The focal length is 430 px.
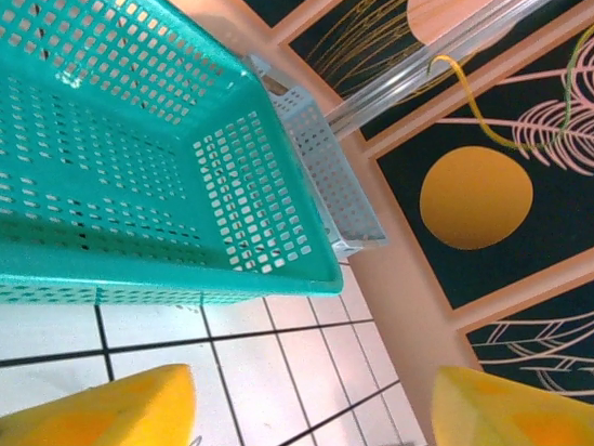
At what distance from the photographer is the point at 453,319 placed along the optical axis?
0.699 meters

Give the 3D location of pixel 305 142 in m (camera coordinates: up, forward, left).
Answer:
(0.138, 0.738, -0.015)

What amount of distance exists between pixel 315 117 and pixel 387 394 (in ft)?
1.491

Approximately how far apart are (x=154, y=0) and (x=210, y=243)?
0.211 metres

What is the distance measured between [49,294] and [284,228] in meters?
0.216

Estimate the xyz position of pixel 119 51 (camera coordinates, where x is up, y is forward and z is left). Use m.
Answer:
(0.142, 0.358, 0.147)

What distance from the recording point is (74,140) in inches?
13.29

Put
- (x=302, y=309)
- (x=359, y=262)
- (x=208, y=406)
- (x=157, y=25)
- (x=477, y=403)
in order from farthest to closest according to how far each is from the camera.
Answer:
(x=359, y=262), (x=302, y=309), (x=157, y=25), (x=208, y=406), (x=477, y=403)

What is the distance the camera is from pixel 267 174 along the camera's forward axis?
0.423 meters

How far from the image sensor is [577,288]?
24.40 inches

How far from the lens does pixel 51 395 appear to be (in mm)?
232

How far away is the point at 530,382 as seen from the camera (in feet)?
2.064

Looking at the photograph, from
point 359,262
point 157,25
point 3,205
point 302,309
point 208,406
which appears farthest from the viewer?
point 359,262

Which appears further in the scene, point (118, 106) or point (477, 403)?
point (118, 106)

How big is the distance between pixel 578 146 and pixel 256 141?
0.520 metres

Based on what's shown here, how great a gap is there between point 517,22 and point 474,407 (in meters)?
0.823

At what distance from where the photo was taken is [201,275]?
0.217 metres

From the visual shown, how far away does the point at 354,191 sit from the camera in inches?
27.41

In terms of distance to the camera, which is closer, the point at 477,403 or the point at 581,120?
the point at 477,403

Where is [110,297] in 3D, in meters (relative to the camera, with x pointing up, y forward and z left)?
(-0.045, 0.258, 0.112)

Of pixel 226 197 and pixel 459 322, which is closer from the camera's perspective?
pixel 226 197

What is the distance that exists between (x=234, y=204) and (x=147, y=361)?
17.9cm

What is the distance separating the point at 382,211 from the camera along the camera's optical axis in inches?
31.15
